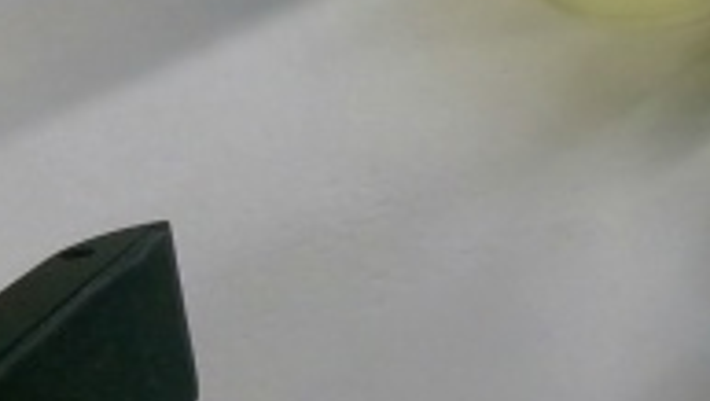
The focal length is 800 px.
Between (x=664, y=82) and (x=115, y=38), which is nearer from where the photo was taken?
(x=664, y=82)

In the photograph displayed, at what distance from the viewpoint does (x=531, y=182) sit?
0.558 ft

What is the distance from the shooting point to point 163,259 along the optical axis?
0.094 meters

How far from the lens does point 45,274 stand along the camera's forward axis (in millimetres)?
86

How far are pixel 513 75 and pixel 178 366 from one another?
122 millimetres

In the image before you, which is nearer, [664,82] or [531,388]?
[531,388]

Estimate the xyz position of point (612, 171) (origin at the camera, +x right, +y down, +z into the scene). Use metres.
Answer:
(0.056, -0.007, 0.169)

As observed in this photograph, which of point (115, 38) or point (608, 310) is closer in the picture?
point (608, 310)

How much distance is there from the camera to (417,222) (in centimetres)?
16.6

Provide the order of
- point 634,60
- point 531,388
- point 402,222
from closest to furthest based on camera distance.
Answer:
point 531,388 < point 402,222 < point 634,60

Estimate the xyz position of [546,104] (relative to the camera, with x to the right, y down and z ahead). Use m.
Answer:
(0.044, -0.022, 0.184)

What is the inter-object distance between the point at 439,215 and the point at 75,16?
11.2 centimetres

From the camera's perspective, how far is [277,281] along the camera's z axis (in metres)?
0.161

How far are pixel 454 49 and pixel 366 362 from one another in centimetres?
8.7

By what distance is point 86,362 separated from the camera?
0.080 m

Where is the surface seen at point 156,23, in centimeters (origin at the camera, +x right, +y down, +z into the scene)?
(-4.8, -4.3, 21.5)

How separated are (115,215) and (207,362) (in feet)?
0.141

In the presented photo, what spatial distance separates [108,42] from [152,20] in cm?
1.2

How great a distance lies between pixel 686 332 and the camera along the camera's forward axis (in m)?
0.143

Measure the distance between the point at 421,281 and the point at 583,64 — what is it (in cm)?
7.3

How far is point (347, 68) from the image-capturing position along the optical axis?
19.7cm

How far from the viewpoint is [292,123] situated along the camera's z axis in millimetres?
188

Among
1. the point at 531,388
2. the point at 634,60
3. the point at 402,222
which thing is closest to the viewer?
the point at 531,388
